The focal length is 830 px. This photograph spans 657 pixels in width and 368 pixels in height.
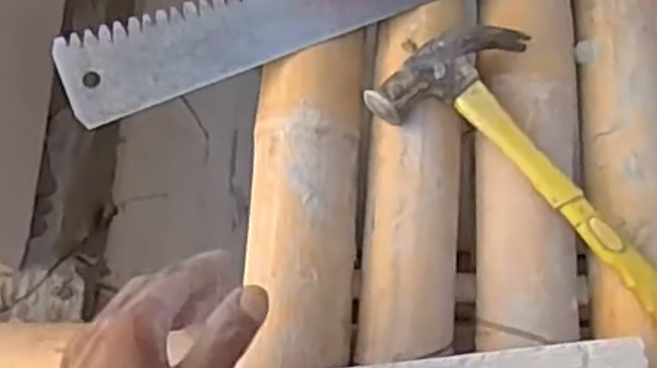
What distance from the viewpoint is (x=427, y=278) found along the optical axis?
55.6 centimetres

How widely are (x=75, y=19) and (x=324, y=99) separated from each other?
0.339 m

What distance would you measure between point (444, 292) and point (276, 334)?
117mm

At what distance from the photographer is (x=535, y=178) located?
0.547 m

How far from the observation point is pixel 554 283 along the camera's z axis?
1.790 ft

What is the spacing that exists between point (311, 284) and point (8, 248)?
31.5 centimetres

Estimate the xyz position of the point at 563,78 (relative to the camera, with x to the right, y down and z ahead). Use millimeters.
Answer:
(171, -76, 587)

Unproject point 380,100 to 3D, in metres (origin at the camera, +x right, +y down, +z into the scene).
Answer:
(0.035, -0.055, 0.546)

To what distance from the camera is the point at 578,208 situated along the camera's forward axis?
0.539 m

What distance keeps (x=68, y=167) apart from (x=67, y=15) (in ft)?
0.471

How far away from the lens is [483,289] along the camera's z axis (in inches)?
22.23

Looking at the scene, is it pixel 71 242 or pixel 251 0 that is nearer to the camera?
pixel 251 0

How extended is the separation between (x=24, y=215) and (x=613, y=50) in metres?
0.504

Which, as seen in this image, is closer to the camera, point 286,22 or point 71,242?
point 286,22

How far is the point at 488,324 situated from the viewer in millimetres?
555

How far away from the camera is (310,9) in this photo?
583 mm

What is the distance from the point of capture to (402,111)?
0.562m

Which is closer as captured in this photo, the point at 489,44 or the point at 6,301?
the point at 489,44

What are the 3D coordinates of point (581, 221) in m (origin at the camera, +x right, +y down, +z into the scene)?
(0.168, 0.025, 0.538)

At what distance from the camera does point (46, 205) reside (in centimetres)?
74.0

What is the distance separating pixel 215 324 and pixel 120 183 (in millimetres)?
521
